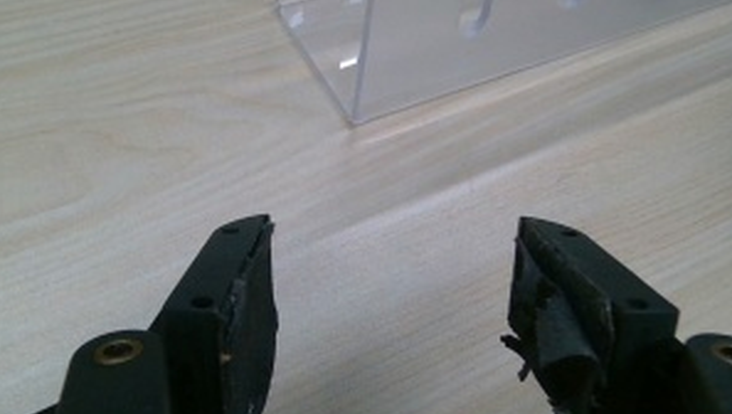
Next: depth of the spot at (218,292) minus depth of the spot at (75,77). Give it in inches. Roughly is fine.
-4

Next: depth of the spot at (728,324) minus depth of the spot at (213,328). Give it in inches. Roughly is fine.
4

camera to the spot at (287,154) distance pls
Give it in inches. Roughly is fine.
7

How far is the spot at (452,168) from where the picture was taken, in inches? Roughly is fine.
7

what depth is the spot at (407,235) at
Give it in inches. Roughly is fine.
7

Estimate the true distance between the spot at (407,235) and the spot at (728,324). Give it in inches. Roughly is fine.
4

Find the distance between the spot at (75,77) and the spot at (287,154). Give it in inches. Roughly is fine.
3

